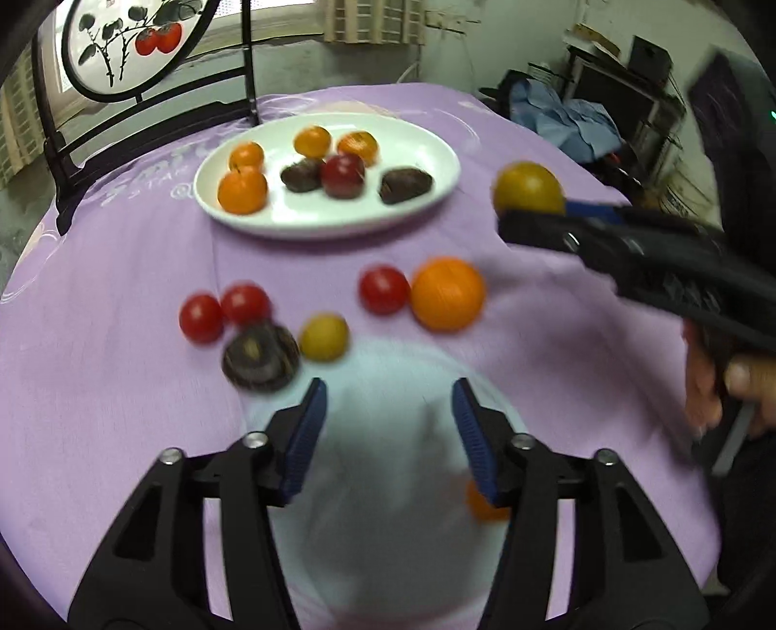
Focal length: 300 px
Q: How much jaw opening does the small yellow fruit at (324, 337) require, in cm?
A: 2.7cm
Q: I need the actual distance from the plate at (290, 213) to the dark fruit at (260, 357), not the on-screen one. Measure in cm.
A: 13.7cm
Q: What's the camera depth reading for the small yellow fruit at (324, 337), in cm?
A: 14.8cm
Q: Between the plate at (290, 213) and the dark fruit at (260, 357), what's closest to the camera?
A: the dark fruit
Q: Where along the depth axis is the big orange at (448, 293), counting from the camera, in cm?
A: 15.2cm
